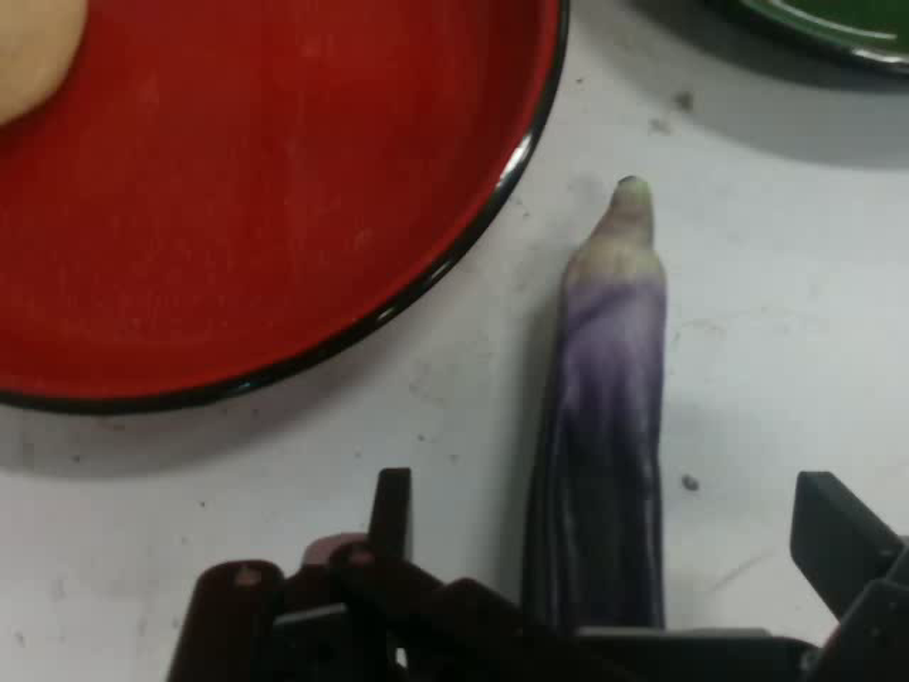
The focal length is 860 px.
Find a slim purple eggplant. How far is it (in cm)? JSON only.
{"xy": [594, 519], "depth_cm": 20.4}
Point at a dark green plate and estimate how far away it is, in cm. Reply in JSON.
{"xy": [844, 24], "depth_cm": 26.6}
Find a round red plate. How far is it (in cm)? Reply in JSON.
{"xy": [247, 176], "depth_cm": 26.3}
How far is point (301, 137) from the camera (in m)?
0.266
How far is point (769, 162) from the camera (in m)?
0.258
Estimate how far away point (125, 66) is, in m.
0.276
